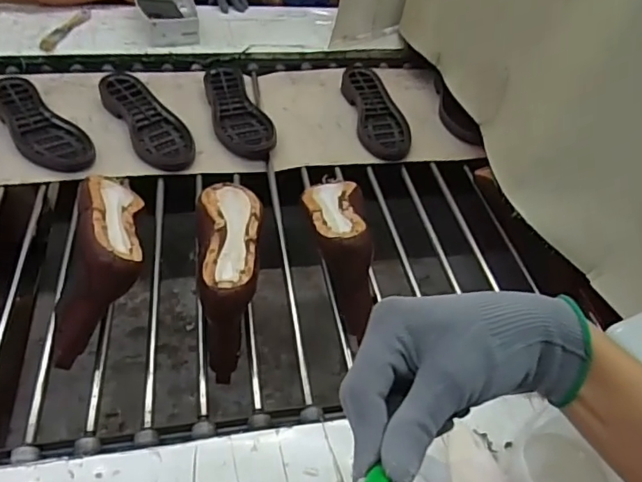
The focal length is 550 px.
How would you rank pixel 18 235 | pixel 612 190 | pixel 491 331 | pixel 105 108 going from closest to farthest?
1. pixel 491 331
2. pixel 612 190
3. pixel 18 235
4. pixel 105 108

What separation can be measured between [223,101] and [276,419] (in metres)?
0.642

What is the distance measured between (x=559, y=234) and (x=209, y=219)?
462 millimetres

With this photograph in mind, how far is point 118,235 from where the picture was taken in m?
0.644

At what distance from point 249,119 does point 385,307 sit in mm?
769

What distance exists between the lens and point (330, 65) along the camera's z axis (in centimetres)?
120.4

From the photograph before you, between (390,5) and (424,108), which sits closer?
(424,108)

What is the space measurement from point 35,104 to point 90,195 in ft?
1.308

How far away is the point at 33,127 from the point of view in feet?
3.016

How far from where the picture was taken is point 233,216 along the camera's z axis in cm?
72.9

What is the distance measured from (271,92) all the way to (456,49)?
0.366 metres

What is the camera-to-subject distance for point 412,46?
120.2 centimetres

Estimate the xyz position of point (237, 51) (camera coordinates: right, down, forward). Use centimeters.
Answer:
(-17.9, -40.4, 117.0)

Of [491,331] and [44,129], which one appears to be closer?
[491,331]

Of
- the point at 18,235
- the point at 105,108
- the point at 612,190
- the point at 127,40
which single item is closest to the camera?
the point at 612,190

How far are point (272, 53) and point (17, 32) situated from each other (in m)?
0.539

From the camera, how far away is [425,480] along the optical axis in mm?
528

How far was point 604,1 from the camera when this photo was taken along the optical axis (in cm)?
66.6

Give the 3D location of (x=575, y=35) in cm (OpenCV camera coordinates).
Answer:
(33.0, -26.7, 71.2)

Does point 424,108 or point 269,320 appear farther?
point 424,108

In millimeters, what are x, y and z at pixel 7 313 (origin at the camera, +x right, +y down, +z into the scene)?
(-384, 89, 672)

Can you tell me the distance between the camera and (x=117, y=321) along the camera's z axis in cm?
88.0

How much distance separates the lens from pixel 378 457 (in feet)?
0.842
